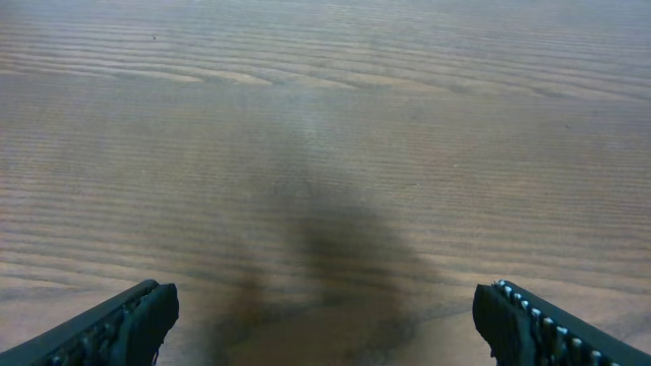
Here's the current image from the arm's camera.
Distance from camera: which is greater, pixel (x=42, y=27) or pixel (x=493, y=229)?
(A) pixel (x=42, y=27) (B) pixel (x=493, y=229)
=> (A) pixel (x=42, y=27)
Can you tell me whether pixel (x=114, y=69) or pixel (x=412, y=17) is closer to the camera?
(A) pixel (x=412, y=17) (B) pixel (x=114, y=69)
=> (B) pixel (x=114, y=69)
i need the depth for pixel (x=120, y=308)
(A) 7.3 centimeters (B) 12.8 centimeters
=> (A) 7.3 centimeters
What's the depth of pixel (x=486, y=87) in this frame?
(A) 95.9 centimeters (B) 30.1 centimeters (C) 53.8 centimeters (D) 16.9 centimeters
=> (B) 30.1 centimeters
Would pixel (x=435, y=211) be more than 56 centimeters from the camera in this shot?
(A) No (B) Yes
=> (A) No
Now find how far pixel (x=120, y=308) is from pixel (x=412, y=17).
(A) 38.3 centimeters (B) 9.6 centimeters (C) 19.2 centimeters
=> (A) 38.3 centimeters
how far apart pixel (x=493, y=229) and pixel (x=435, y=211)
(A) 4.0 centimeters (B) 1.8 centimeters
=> (A) 4.0 centimeters
